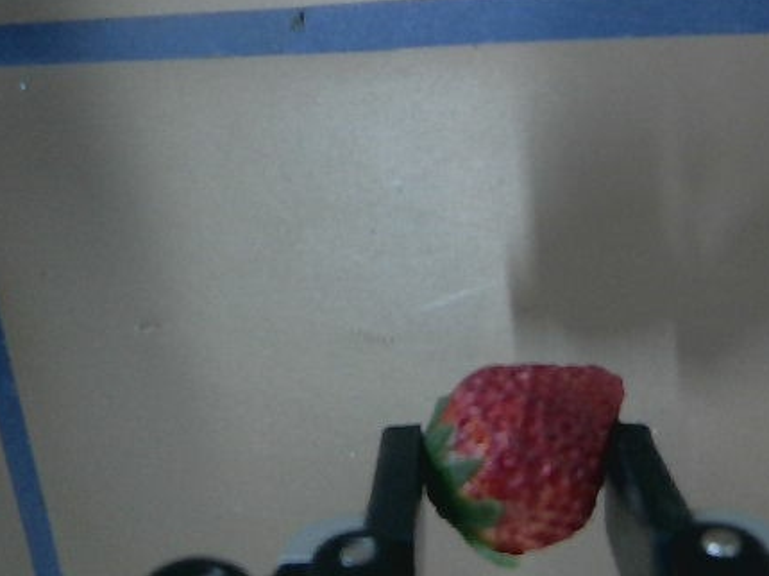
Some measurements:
Looking at the strawberry at (517, 439), how wide is it? No need to be exact. Reply in plain English. Approximately 3 cm.
